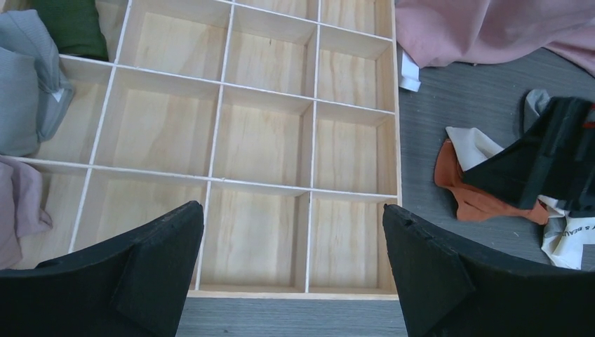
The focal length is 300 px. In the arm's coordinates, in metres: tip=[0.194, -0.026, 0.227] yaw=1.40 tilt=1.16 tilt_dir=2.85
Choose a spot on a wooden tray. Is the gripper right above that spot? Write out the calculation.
Wooden tray: at (236, 114)
Where the gripper would land: (247, 234)
Offset right in the picture ≈ -0.020 m
Offset up in the picture ≈ 0.145 m
Picture right, in the arm's axes = (cos(yaw), sin(yaw)) = (cos(1.40), sin(1.40)) = (0.170, 0.985)
Picture up, in the arm's axes = (-sin(yaw), cos(yaw)) = (-0.985, 0.170)
Move = offset right × picture right + offset up × picture up = -0.020 × (0.170, 0.985) + 0.145 × (-0.985, 0.170) = (-0.146, 0.005) m
Target = tip + move = (0.194, -0.026) + (-0.146, 0.005) = (0.048, -0.021) m
Distance to move = √((-0.146)² + 0.005²) = 0.146 m
Lined up (within 0.02 m)? 0.146 ≥ 0.02, so no
